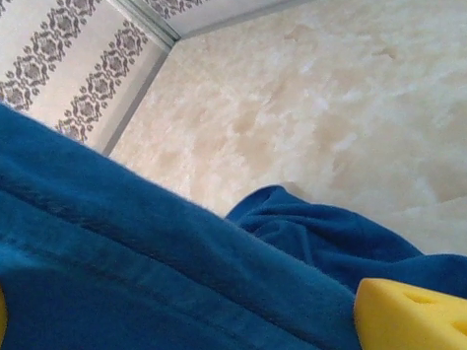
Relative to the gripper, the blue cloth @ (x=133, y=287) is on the left.
